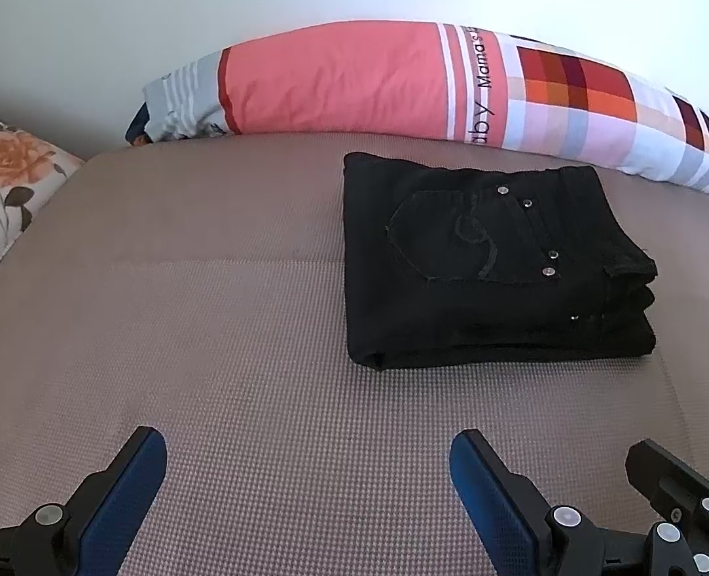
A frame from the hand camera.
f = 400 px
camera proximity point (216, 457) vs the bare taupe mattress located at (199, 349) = point (216, 457)
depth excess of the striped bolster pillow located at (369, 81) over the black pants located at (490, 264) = 16 centimeters
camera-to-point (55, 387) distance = 24 centimeters
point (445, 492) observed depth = 21 centimeters
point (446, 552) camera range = 18 centimeters
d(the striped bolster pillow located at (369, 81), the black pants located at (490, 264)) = 30 centimeters
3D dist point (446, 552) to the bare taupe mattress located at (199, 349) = 21 centimeters
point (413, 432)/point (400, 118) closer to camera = point (413, 432)
